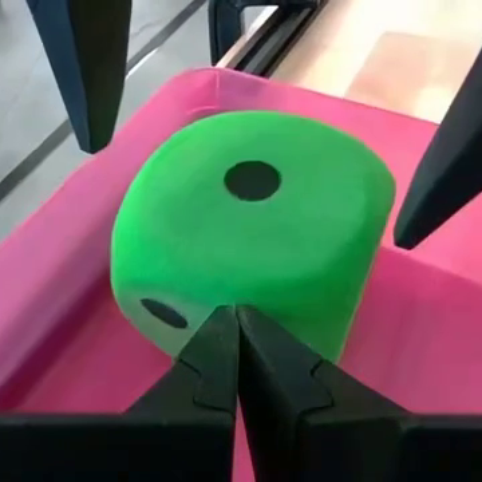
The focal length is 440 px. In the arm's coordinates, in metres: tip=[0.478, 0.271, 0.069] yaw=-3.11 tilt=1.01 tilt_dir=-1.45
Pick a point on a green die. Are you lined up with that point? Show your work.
Green die: at (251, 221)
Where the gripper would land if lowered straight down: (251, 412)
Error right in the image ≈ 0.006 m
Error up in the image ≈ 0.029 m
Image right, in the arm's axes = (cos(yaw), sin(yaw)) = (cos(-3.11), sin(-3.11)) = (-1.000, -0.032)
Image up, in the arm's axes = (-sin(yaw), cos(yaw)) = (0.032, -1.000)
Move = error right × image right + error up × image up = 0.006 × (-1.000, -0.032) + 0.029 × (0.032, -1.000) = (-0.005, -0.029) m
New position = tip + move = (0.478, 0.271) + (-0.005, -0.029) = (0.473, 0.242) m
Length of the move = √((-0.005)² + (-0.029)²) = 0.029 m
Lined up (within 0.02 m)? 0.029 ≥ 0.02, so no
